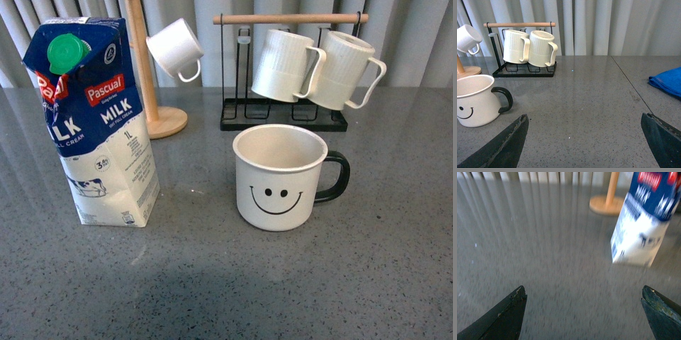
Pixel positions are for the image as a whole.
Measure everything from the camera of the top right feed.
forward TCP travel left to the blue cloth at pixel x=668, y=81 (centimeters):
29.6
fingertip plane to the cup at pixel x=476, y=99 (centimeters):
14.2
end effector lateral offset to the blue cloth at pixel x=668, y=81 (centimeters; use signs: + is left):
-29.5
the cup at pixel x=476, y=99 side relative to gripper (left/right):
left
